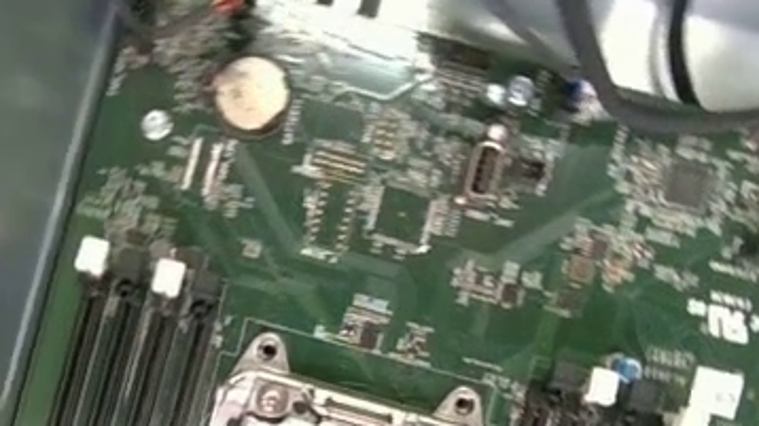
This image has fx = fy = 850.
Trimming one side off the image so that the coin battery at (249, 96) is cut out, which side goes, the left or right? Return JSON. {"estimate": "left"}
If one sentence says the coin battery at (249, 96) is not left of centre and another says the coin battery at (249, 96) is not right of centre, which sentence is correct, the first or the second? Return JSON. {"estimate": "the second"}
